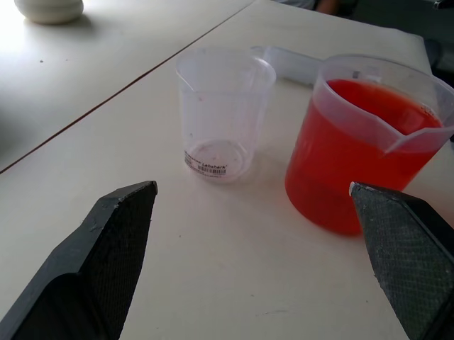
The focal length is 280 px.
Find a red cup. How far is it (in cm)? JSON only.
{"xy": [362, 145], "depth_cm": 15.5}
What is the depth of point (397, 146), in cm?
14.6
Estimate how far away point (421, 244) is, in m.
0.064
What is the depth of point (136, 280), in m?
0.080
